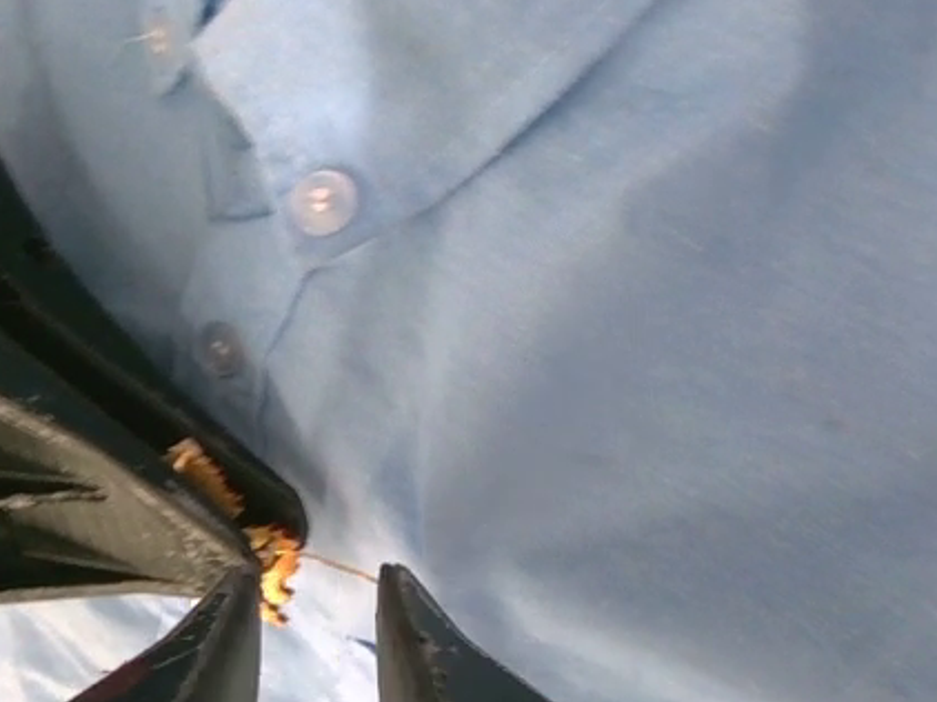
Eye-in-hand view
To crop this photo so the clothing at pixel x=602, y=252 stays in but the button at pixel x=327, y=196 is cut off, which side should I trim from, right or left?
left
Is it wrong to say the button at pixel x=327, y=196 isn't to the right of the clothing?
no
